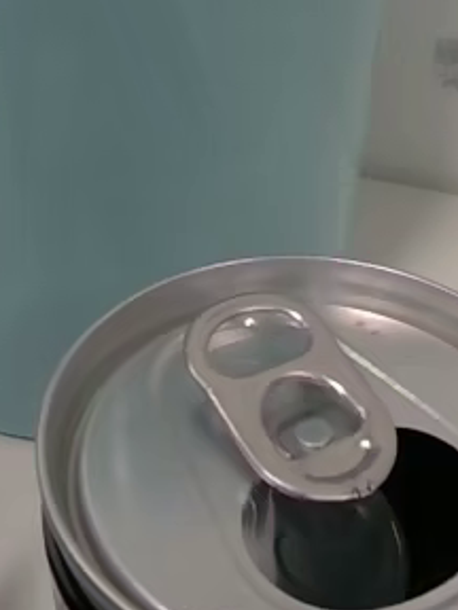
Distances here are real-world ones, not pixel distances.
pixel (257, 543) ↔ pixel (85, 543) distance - 0.6 inches
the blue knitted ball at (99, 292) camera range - Not in this picture
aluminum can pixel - (331, 481)
